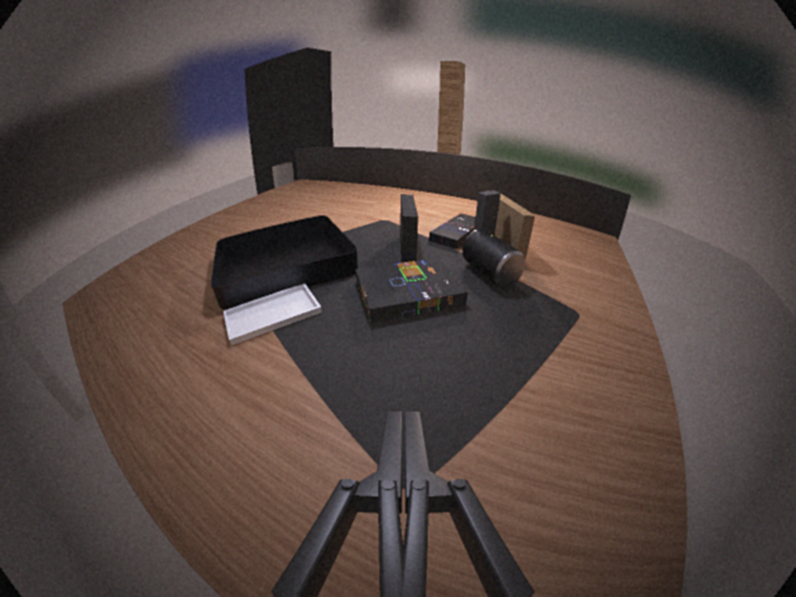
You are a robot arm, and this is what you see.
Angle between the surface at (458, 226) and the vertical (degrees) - 90 deg
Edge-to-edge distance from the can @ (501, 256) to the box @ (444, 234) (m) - 0.061m
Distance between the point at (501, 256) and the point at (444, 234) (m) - 0.203m
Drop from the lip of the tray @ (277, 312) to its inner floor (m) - 0.008m
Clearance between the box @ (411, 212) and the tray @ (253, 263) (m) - 0.083m
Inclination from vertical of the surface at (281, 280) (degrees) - 0 deg
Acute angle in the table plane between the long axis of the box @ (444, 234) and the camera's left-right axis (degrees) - 55 deg
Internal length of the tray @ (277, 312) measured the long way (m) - 0.144m
